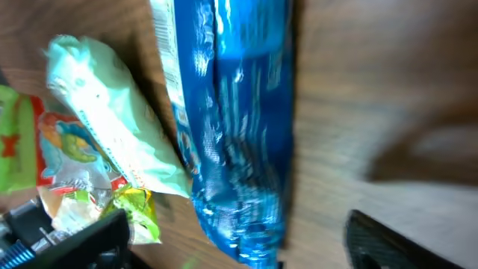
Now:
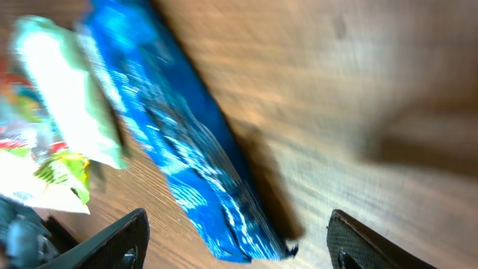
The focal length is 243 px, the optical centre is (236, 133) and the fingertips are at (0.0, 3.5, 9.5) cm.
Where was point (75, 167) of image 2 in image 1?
[138, 201]
